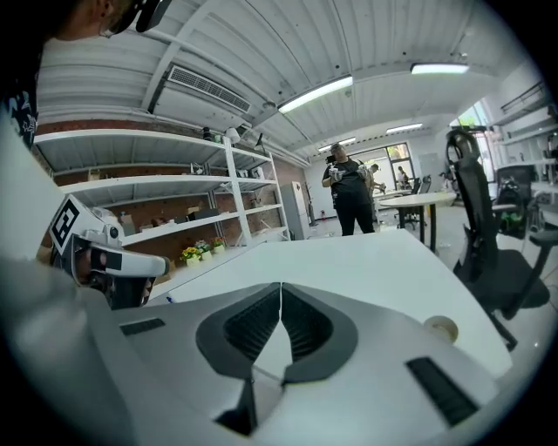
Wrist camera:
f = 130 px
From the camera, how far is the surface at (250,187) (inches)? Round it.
About 93 inches.
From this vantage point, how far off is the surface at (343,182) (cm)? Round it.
About 148 centimetres.
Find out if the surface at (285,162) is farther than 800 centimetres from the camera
No.
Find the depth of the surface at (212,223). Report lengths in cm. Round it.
About 185 centimetres.
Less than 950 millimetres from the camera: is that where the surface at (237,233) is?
No.
